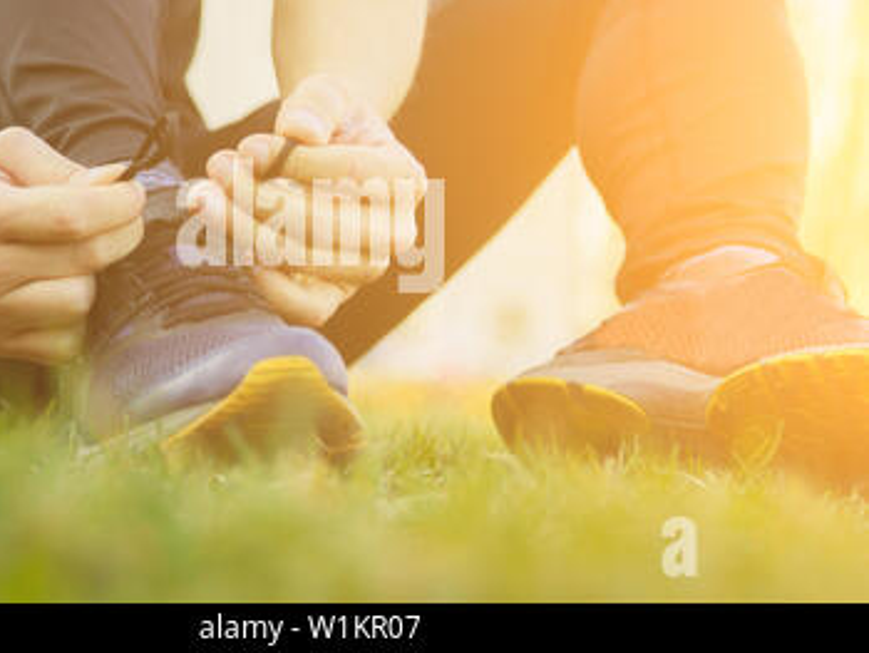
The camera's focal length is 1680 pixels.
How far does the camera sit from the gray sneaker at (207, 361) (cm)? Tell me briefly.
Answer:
The gray sneaker at (207, 361) sits 76.5 centimeters from the camera.
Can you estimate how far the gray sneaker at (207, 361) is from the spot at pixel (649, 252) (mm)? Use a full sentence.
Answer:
The direct distance between the spot at pixel (649, 252) and the gray sneaker at (207, 361) works out to 269 millimeters.
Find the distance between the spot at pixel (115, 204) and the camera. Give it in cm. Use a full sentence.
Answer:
The z-distance from the camera to the spot at pixel (115, 204) is 77.4 centimeters.
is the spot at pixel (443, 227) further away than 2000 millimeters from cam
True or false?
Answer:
False.
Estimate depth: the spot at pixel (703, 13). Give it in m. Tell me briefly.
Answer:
The depth of the spot at pixel (703, 13) is 0.922 meters.
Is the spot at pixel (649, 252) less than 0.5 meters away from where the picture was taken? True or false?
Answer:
False.
